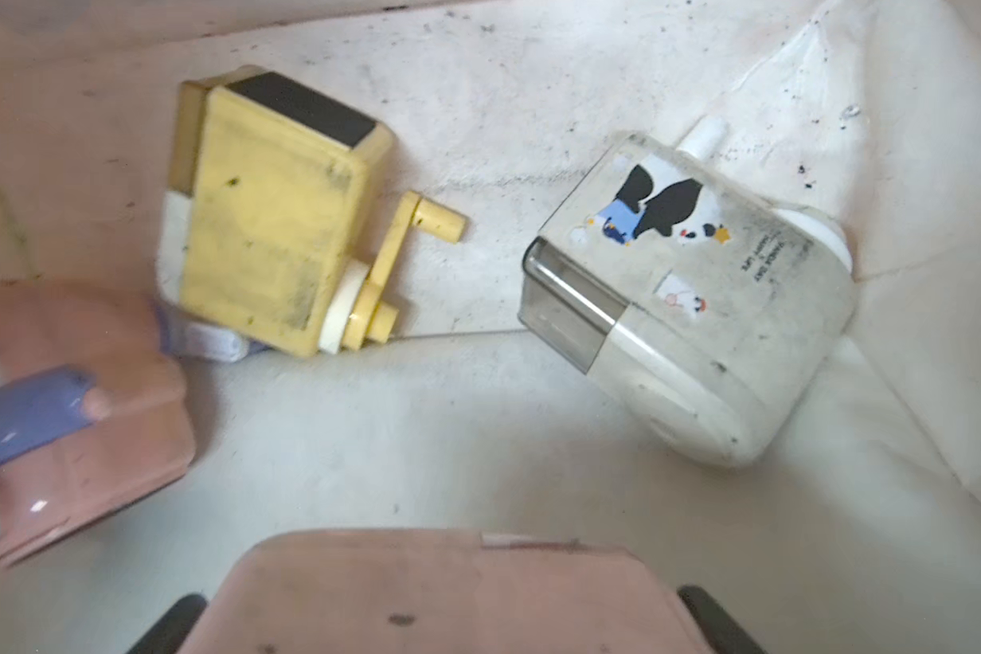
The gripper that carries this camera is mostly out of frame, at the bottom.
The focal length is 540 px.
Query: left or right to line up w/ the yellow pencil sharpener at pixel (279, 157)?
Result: left
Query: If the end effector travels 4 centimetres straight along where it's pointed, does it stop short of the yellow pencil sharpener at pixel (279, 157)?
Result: yes
